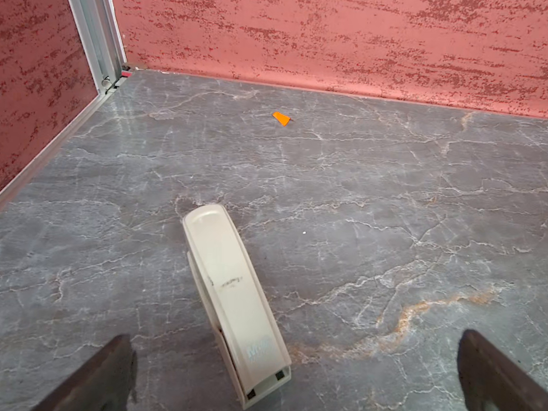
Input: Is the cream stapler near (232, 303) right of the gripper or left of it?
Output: Left
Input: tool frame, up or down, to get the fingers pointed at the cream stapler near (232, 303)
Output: Down
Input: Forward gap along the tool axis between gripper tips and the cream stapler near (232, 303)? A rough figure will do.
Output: 0.06m
